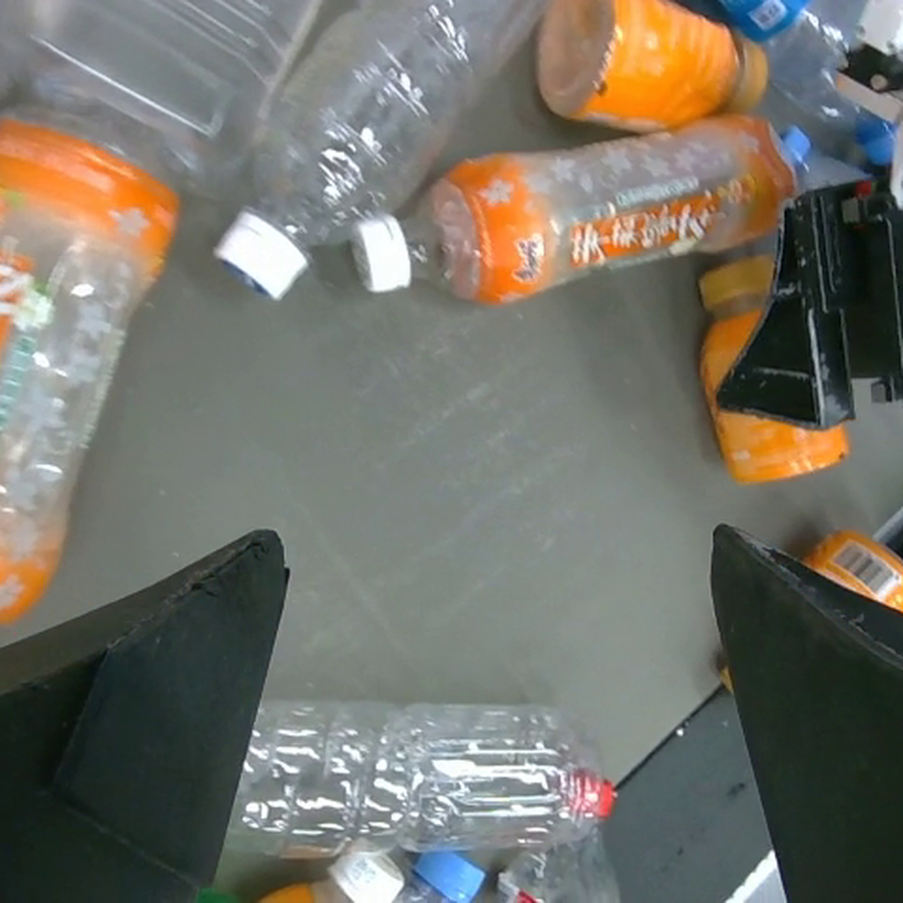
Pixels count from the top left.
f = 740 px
Question: After a left-right mirror of this image, would the orange bottle at column 627, row 64 sit in the left or right half? Return JSON.
Answer: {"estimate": "left"}

Question: If your eyes travel up the frame, which of the orange bottle at column 627, row 64 or the orange-labelled bottle at column 510, row 226 is the final one they meet? Return JSON.
Answer: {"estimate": "the orange bottle"}

Question: Ranked by vertical place in the image, with rank 1 nearest the top edge, which of the orange bottle at column 627, row 64 or the orange-labelled bottle at column 510, row 226 has the higher-numbered rank? Return JSON.
Answer: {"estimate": "the orange-labelled bottle"}

